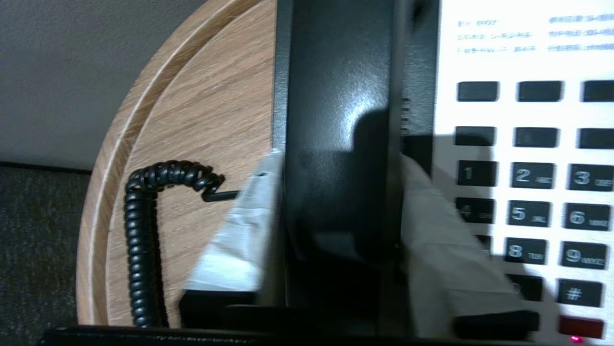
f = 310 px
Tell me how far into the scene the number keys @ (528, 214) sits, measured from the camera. It's roughly 121 millimetres from the lens.
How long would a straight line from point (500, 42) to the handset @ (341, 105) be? 77 millimetres
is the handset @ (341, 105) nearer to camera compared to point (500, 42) Yes.
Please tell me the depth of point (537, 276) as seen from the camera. That's 121 millimetres.
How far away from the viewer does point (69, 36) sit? 302 millimetres from the camera.
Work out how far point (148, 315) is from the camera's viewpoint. Around 190 millimetres.
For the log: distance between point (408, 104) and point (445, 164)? My estimate is 29 millimetres.
